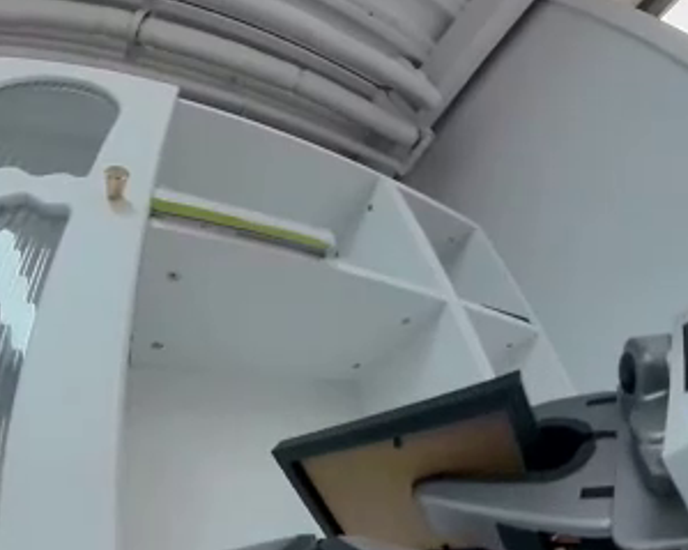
Length of the straight line joining the shelf at (254, 321) and the tan backing at (415, 477)? Round it. Tell me briefly.
About 30 centimetres, straight-line.
Any idea how far the point at (279, 321) is from the point at (311, 139)? Round it. Tell me briefly.
That's roughly 103 centimetres.
Would you say the tan backing at (415, 477) or the shelf at (254, 321) is farther from the camera? Tell me briefly.
Farther: the shelf
Figure out whether the point at (134, 164) or the point at (636, 275) is nearer the camera. Tell me briefly.
That's the point at (134, 164).
Estimate how far from the lens the point at (408, 116) is. Round it. Tell me briefly.
Close to 135 centimetres.
What's the camera depth reading for the point at (148, 286)? Round it. Tell me briefly.
I'd say 32 centimetres.
For this image, determine the depth of the point at (279, 321). Round it. Tell me briefly.
42 centimetres.
